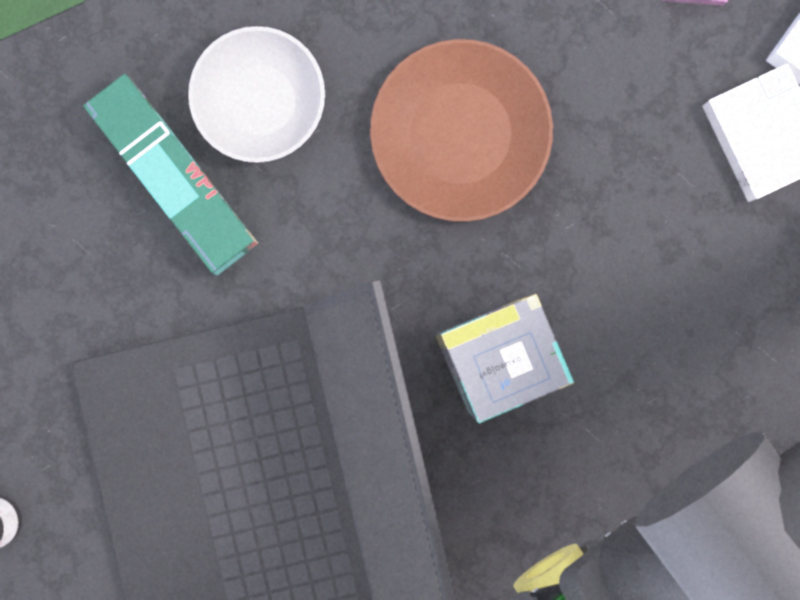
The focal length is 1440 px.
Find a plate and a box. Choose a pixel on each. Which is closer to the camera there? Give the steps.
Plate: pixel (461, 130), depth ≈ 126.7 cm
Box: pixel (504, 358), depth ≈ 107.2 cm
Comparison: 107.2 < 126.7
Answer: box
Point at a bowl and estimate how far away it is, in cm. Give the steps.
Position in the image: (256, 94)
Opposite edges: (189, 94), (324, 94)
Span in the image = 324 − 189 = 135 px
Actual span ≈ 11.7 cm
Distance from the camera = focal length × actual span ÷ span in the image = 1440 × 11.7 ÷ 135 = 124.8 cm
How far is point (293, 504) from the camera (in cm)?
125.1
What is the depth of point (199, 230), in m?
1.230
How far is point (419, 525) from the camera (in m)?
1.086
